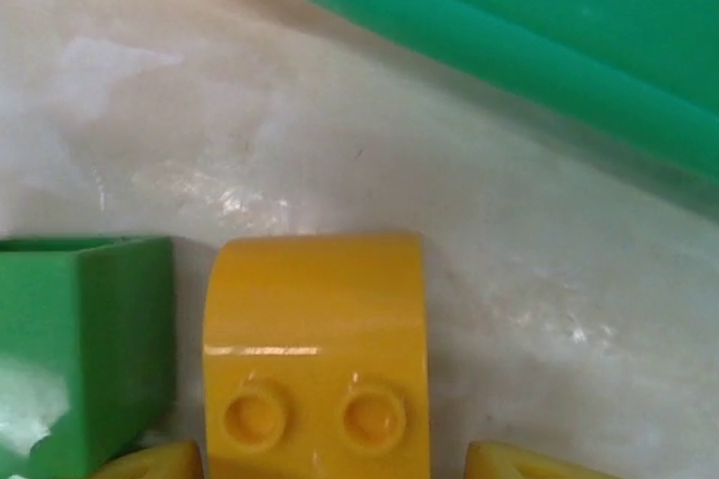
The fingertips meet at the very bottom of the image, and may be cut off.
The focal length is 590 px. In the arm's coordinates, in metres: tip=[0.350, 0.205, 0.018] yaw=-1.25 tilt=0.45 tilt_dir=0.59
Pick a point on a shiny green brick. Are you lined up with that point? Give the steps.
Shiny green brick: at (15, 347)
Going straight down, the gripper lands at: (334, 471)
Offset right in the image ~ -0.038 m
Offset up in the image ~ 0.023 m
Image right, in the arm's axes = (cos(yaw), sin(yaw)) = (cos(-1.25), sin(-1.25)) = (0.315, -0.949)
Image up, in the arm's axes = (-sin(yaw), cos(yaw)) = (0.949, 0.315)
Move = offset right * image right + offset up * image up = -0.038 * (0.315, -0.949) + 0.023 * (0.949, 0.315) = (0.010, 0.043) m
New position = tip + move = (0.350, 0.205) + (0.010, 0.043) = (0.360, 0.248) m
Length of the move = sqrt(0.010**2 + 0.043**2) = 0.044 m
Lined up (within 0.02 m)? 0.044 >= 0.02, so no
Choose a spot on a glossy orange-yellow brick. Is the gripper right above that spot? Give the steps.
Glossy orange-yellow brick: at (315, 407)
Going straight down, the gripper lands at: (334, 471)
Offset right in the image ~ -0.001 m
Offset up in the image ~ 0.014 m
Image right, in the arm's axes = (cos(yaw), sin(yaw)) = (cos(-1.25), sin(-1.25)) = (0.315, -0.949)
Image up, in the arm's axes = (-sin(yaw), cos(yaw)) = (0.949, 0.315)
Move = offset right * image right + offset up * image up = -0.001 * (0.315, -0.949) + 0.014 * (0.949, 0.315) = (0.013, 0.005) m
New position = tip + move = (0.350, 0.205) + (0.013, 0.005) = (0.363, 0.210) m
Length of the move = sqrt(0.013**2 + 0.005**2) = 0.014 m
Lined up (within 0.02 m)? 0.014 < 0.02, so yes
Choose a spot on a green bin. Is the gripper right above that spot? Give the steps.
Green bin: at (571, 17)
Going straight down, the gripper lands at: (334, 471)
Offset right in the image ~ 0.028 m
Offset up in the image ~ 0.059 m
Image right, in the arm's axes = (cos(yaw), sin(yaw)) = (cos(-1.25), sin(-1.25)) = (0.315, -0.949)
Image up, in the arm's axes = (-sin(yaw), cos(yaw)) = (0.949, 0.315)
Move = offset right * image right + offset up * image up = 0.028 * (0.315, -0.949) + 0.059 * (0.949, 0.315) = (0.065, -0.008) m
New position = tip + move = (0.350, 0.205) + (0.065, -0.008) = (0.415, 0.197) m
Length of the move = sqrt(0.065**2 + (-0.008)**2) = 0.065 m
Lined up (within 0.02 m)? 0.065 >= 0.02, so no
